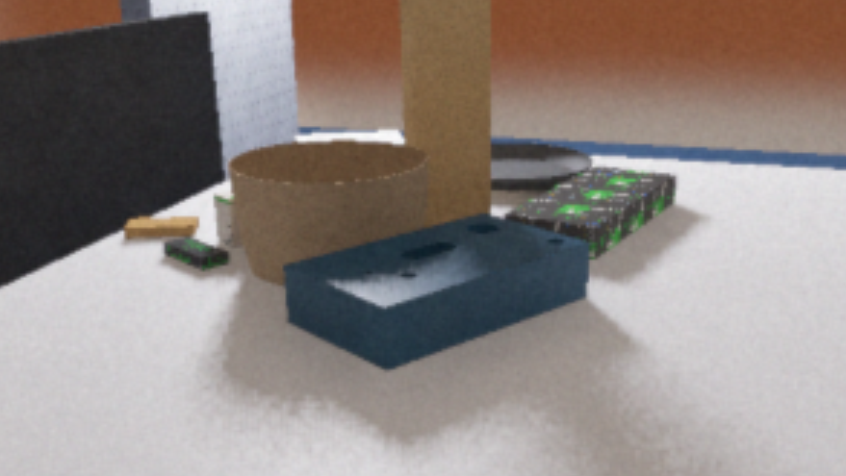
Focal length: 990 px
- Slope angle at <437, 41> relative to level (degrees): 90
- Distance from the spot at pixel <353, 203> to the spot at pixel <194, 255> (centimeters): 17
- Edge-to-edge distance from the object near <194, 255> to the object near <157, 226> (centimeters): 4
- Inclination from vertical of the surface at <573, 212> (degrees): 88
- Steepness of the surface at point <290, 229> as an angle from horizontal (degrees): 84
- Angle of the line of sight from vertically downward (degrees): 73
